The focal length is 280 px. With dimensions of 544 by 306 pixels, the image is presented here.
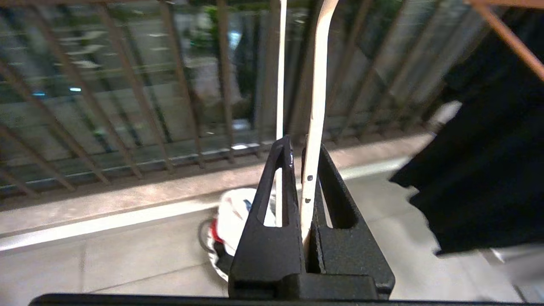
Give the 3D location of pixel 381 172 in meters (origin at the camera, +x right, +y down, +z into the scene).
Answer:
(0.607, 0.095, 1.581)

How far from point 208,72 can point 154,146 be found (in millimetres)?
387

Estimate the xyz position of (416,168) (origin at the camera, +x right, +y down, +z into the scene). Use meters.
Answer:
(0.450, 0.041, 0.879)

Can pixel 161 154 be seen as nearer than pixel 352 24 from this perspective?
No

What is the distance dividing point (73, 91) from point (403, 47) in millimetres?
961

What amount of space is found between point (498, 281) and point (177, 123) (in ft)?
5.59

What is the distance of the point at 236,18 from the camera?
65.5cm

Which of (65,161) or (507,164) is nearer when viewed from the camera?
(507,164)

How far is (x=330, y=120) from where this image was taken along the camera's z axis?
3.760ft

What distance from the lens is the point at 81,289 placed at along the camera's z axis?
1144 millimetres

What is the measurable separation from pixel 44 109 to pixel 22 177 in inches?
15.58

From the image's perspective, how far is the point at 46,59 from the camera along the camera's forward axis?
2.013ft

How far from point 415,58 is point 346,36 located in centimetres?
32.6

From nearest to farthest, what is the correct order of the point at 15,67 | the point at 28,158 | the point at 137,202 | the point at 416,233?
the point at 15,67, the point at 28,158, the point at 137,202, the point at 416,233

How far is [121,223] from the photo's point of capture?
4.095 ft

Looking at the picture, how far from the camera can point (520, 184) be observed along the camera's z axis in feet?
1.99

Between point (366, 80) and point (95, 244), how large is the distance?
1.35 metres

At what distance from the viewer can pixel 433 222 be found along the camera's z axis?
86.9 cm

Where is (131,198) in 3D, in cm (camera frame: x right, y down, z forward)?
(-57.7, 17.2, 111.6)

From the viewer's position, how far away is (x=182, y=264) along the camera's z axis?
4.143ft

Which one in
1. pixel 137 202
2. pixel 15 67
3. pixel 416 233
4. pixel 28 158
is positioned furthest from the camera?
pixel 416 233

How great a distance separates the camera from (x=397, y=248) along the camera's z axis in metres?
1.41

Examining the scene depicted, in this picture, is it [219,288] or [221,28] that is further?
[219,288]
